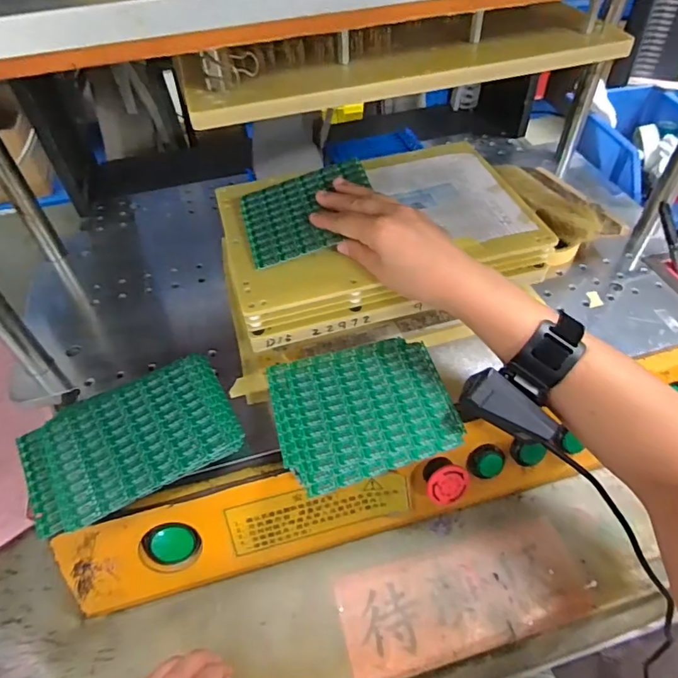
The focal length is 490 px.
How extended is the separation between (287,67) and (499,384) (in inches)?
10.48

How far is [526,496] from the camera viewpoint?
1.556 ft

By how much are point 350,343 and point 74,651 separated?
0.35 m

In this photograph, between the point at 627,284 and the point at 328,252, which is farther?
the point at 627,284

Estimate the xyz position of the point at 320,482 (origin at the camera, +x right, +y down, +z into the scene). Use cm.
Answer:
(-1.4, 10.5, 36.0)

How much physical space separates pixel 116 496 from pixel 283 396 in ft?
0.47

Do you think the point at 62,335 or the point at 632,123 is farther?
the point at 632,123

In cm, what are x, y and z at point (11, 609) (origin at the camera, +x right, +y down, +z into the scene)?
(-27.7, 22.9, 41.6)

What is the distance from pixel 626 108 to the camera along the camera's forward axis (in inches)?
31.35

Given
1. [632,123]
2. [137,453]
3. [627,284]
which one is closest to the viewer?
[137,453]

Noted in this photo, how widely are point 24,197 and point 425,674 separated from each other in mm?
604

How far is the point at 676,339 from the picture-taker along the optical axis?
18.86 inches

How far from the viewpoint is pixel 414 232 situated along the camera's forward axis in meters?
0.38

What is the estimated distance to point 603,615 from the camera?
1.341 ft

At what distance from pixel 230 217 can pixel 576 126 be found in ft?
1.61

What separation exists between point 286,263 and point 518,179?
1.140ft

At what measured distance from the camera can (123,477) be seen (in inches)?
14.31

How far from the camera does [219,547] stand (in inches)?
16.24

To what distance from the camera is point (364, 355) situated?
43.4 cm

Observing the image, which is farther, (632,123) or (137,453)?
(632,123)

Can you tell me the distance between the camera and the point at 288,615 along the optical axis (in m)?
0.41

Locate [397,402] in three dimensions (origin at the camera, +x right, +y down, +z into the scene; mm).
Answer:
(48, 52, 401)

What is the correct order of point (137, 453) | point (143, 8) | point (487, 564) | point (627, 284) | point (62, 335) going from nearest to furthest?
point (143, 8) → point (137, 453) → point (487, 564) → point (627, 284) → point (62, 335)
